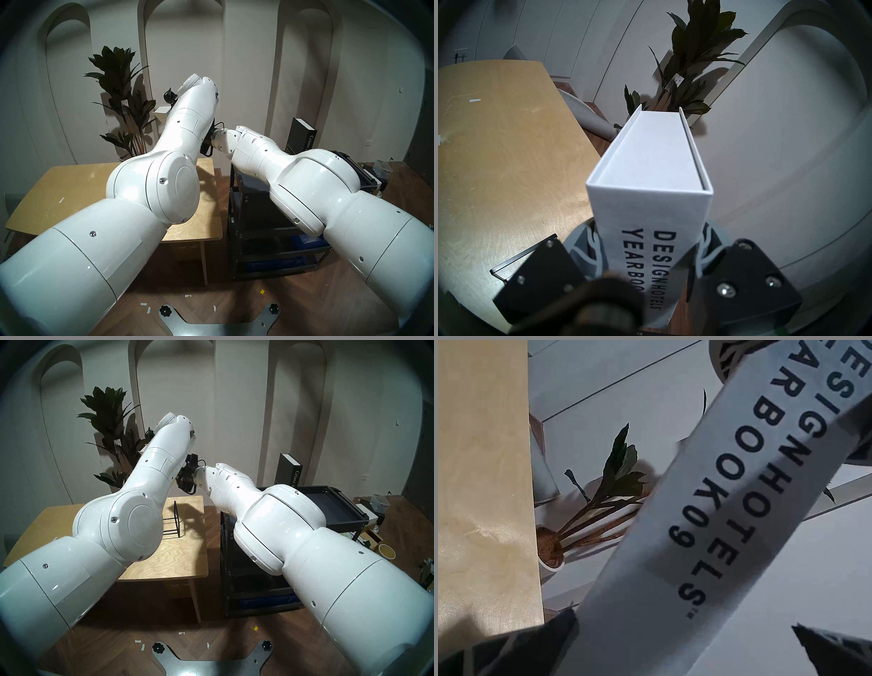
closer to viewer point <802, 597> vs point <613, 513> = point <802, 597>
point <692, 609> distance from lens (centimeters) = 11
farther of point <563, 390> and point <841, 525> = point <563, 390>
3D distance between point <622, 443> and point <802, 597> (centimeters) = 92
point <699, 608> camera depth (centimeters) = 11
